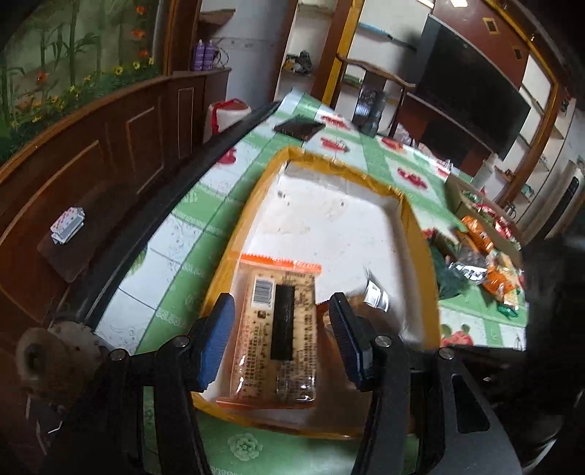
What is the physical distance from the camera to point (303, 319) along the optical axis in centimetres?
15.4

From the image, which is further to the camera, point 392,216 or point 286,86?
point 286,86

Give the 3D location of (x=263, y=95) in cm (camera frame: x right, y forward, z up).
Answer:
(-13.6, 142.1, 106.7)

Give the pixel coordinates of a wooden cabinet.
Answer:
(91, 165)

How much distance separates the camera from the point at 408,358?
0.065 m

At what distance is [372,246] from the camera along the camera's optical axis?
0.825 ft

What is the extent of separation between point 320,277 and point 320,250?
33mm

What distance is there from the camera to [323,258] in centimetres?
22.3

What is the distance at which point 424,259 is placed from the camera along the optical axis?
209 mm

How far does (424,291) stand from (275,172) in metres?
0.211

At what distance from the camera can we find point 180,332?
146 millimetres

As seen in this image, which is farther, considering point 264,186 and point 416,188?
point 416,188

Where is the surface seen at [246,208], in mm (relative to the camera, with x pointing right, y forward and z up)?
(-28, 179, 26)

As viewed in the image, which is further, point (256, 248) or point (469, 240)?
point (469, 240)

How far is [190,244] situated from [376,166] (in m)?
0.393

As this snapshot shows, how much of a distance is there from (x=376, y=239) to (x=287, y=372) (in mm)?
194

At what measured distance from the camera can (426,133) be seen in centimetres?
134.9

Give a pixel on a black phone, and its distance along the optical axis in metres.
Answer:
[299,127], 0.454 metres

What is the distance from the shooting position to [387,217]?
0.296m
